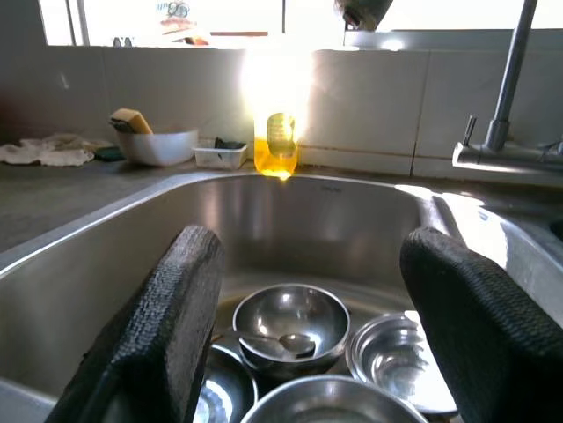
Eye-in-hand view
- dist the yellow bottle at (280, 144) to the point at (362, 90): 16 cm.
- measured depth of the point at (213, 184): 55 cm.
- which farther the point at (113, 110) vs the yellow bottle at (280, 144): The point at (113, 110).
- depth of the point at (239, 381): 40 cm.
